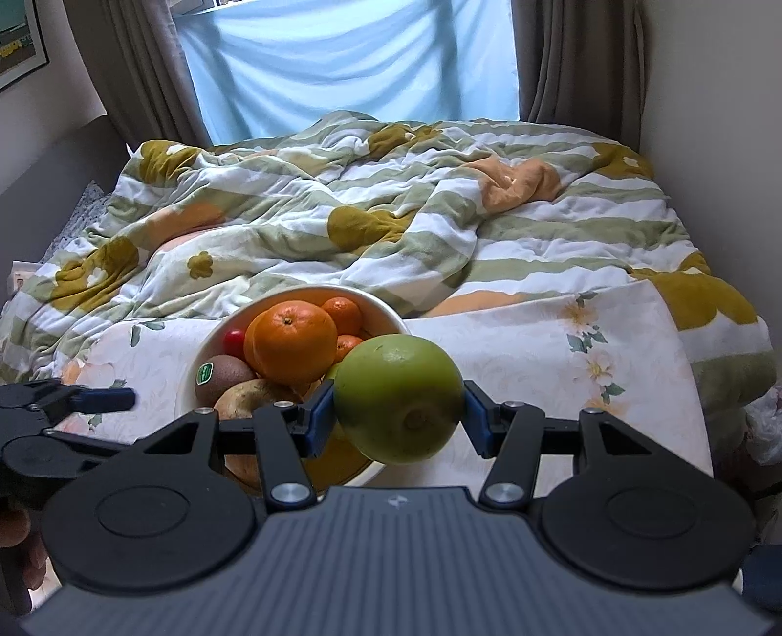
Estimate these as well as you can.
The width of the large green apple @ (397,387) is 4.4 centimeters.
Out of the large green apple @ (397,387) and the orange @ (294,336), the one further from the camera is the orange.
